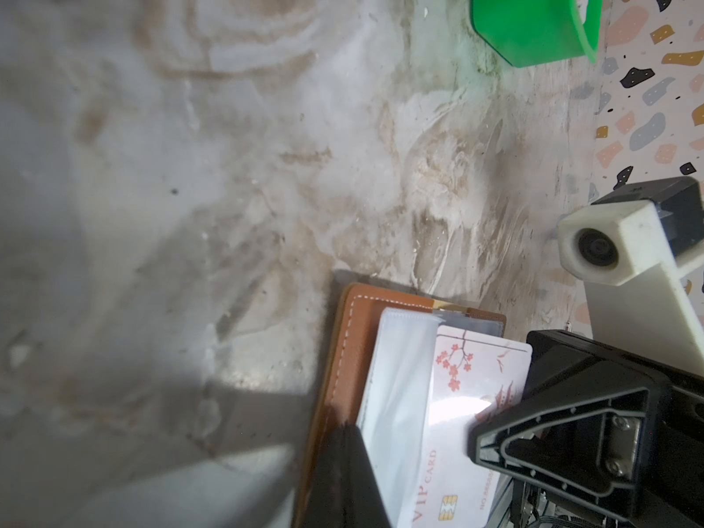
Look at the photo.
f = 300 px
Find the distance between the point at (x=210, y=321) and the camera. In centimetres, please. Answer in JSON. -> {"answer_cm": 6.7}
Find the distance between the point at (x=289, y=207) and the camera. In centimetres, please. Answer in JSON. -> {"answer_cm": 8.1}
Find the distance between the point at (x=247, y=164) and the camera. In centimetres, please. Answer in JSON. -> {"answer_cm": 7.1}
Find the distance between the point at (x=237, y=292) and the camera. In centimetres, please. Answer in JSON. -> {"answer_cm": 7.1}
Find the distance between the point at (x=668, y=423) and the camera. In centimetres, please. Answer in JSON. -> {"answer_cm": 13.8}
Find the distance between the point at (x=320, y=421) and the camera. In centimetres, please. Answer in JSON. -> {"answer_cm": 8.9}
